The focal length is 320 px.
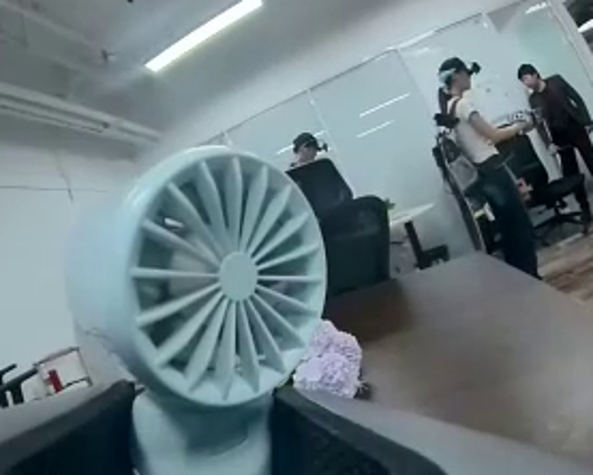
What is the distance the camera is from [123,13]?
2.68 meters

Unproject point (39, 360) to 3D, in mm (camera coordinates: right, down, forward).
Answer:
(-1871, 974, 1862)

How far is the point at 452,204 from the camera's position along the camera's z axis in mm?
3399

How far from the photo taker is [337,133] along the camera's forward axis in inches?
139.59

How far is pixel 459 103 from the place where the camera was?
195.1cm

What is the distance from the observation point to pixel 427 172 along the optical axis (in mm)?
3412

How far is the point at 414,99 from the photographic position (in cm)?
337.0

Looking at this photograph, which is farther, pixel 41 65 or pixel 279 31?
pixel 279 31

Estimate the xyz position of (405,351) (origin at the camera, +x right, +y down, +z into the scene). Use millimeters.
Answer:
(182, 183, 526)

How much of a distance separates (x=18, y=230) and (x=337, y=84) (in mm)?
3520

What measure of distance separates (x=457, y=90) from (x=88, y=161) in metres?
3.56

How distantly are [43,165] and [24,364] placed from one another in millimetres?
1893

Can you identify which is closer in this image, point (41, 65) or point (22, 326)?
point (22, 326)

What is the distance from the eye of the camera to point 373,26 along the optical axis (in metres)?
3.38

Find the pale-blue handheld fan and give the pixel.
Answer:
(219, 277)

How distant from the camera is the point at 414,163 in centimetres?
342.5

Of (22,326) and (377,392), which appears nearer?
(377,392)

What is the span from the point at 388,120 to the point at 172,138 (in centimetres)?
262.8
